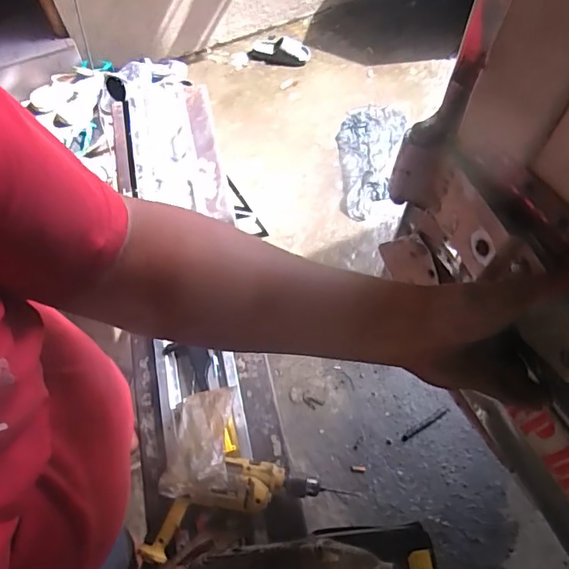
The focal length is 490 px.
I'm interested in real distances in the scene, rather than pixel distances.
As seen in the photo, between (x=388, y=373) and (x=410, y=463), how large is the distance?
0.291 m

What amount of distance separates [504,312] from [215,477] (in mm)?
554

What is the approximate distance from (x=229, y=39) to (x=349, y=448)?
5.996 feet

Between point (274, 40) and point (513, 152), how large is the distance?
2028mm

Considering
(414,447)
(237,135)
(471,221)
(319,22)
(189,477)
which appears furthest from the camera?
(319,22)

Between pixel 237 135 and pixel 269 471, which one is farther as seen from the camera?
pixel 237 135

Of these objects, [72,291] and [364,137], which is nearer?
[72,291]

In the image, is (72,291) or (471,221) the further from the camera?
(471,221)

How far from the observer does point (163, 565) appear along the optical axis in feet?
2.571

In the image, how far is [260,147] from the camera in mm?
1937

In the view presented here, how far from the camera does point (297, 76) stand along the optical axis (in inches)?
85.52

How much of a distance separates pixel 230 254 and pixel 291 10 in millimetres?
2327

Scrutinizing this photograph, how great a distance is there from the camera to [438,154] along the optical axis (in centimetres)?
45.1

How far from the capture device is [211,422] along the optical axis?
83.7cm

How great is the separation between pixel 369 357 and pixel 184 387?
70.4 centimetres

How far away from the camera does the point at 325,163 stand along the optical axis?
1900mm

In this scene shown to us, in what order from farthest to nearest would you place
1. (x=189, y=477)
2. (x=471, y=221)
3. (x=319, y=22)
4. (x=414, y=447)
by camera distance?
(x=319, y=22) > (x=414, y=447) > (x=189, y=477) > (x=471, y=221)

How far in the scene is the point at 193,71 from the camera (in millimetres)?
2144

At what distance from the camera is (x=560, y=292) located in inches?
14.47

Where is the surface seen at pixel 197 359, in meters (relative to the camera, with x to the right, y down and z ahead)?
(-0.176, 0.153, 0.989)

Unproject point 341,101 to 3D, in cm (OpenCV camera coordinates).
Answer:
(24.8, -80.3, 212.7)

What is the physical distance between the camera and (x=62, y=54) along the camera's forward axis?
1.813 meters

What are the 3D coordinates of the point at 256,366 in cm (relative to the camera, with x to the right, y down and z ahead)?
(-5.7, 17.0, 100.5)
